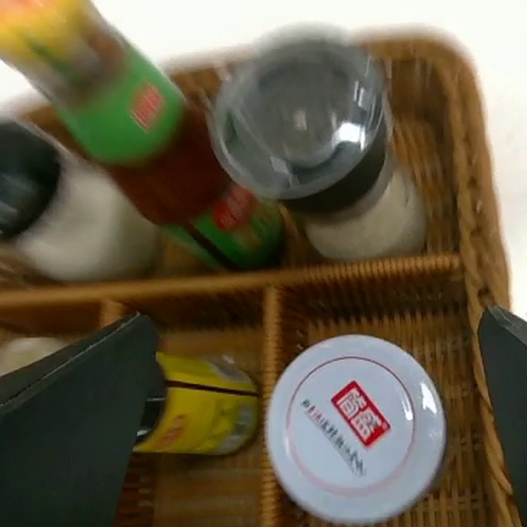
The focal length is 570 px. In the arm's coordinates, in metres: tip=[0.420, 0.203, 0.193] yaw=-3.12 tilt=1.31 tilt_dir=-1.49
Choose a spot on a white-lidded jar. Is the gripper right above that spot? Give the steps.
White-lidded jar: at (355, 426)
Spot straight below the gripper: (360, 369)
Gap right in the image ≈ -0.003 m
Gap up in the image ≈ -0.018 m
Image right, in the arm's axes = (cos(yaw), sin(yaw)) = (cos(-3.12), sin(-3.12)) = (-1.000, -0.022)
Image up, in the arm's axes = (-sin(yaw), cos(yaw)) = (0.022, -1.000)
Move = gap right * image right + gap up * image up = -0.003 * (-1.000, -0.022) + (-0.018) * (0.022, -1.000) = (0.003, 0.018) m
Goal = tip + move = (0.420, 0.203) + (0.003, 0.018) = (0.423, 0.221) m
Distance to move = sqrt(0.003^2 + 0.018^2) = 0.018 m
Lined up (within 0.02 m)? 0.018 < 0.02, so yes
